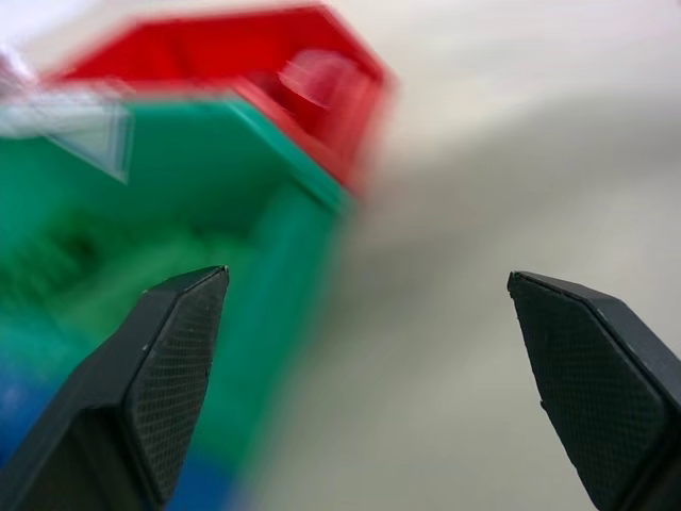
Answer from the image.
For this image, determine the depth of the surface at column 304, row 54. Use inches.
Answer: About 11.3 inches.
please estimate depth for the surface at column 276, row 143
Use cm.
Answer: Looks like 18.8 centimetres.
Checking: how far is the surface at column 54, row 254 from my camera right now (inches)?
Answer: It's 8.5 inches away.
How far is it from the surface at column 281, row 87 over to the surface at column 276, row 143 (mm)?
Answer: Close to 91 millimetres.
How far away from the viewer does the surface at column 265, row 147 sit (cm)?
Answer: 18.9 centimetres, roughly.
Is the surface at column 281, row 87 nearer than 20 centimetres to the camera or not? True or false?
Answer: false
